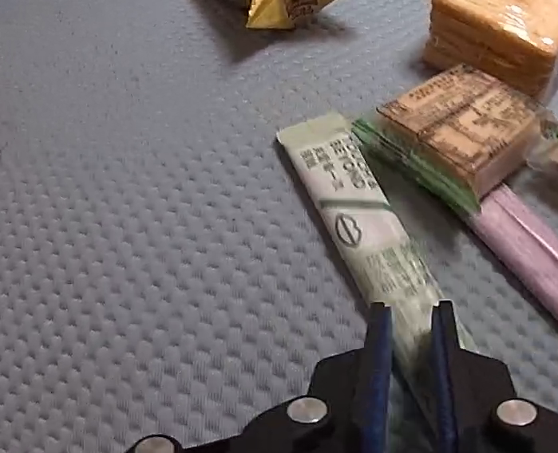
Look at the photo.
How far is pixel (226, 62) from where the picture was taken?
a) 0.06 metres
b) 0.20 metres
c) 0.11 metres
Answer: b
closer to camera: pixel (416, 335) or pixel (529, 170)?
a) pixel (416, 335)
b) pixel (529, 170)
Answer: a
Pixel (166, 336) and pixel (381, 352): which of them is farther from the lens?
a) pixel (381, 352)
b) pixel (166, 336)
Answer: b
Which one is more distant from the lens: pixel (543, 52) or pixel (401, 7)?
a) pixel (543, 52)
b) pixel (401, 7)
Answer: b
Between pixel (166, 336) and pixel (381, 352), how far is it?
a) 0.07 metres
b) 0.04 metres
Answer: a
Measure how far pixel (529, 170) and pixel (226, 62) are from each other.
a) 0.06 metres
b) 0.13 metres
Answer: b
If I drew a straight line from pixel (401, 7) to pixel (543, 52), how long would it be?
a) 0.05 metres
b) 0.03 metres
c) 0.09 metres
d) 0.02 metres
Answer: c
